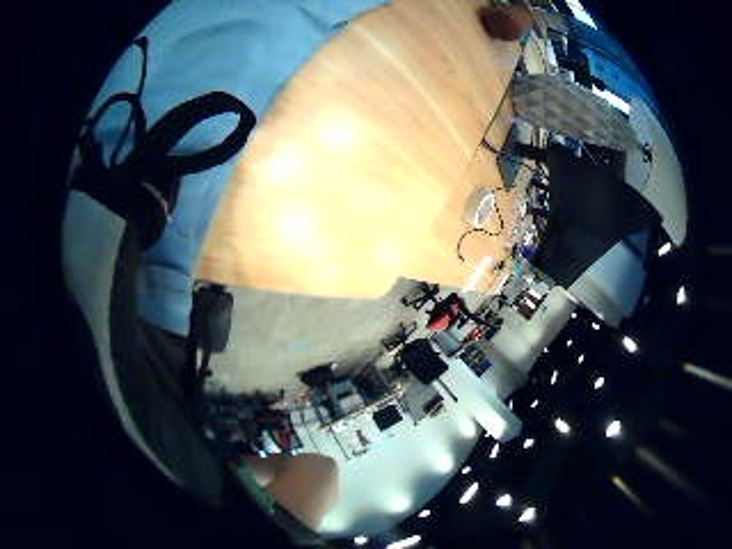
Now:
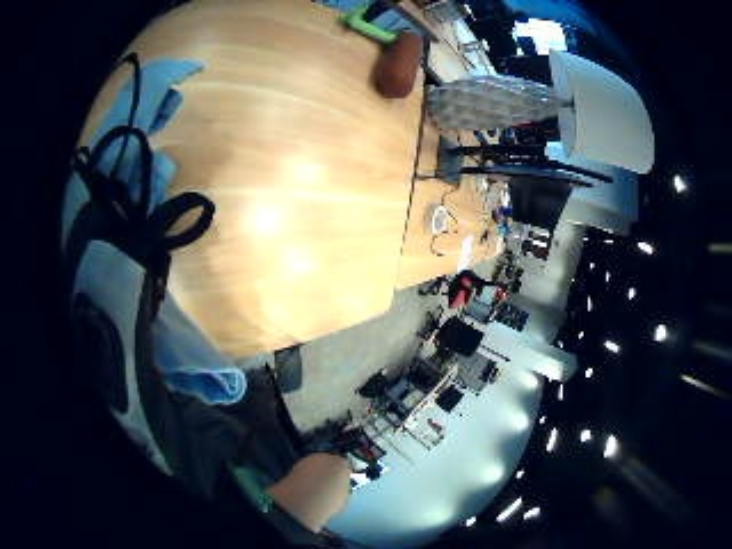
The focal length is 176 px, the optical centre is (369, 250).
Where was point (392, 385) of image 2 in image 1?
[335, 381]
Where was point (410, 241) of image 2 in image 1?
[447, 218]
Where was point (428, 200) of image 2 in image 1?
[482, 181]
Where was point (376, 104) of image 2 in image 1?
[476, 28]
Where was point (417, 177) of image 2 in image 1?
[484, 144]
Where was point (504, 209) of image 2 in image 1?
[525, 248]
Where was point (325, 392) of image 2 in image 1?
[266, 362]
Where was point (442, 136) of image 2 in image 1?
[516, 124]
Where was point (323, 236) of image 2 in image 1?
[350, 93]
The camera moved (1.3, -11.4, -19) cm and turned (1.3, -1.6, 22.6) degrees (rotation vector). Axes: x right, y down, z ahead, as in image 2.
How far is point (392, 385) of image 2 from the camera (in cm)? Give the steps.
Same point in image 1: (335, 381)
Lens distortion: too large to triangulate
Estimated depth ~ 295.6 cm
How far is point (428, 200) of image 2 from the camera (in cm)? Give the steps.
Same point in image 1: (482, 181)
Lens distortion: too large to triangulate
Estimated depth ~ 61.7 cm
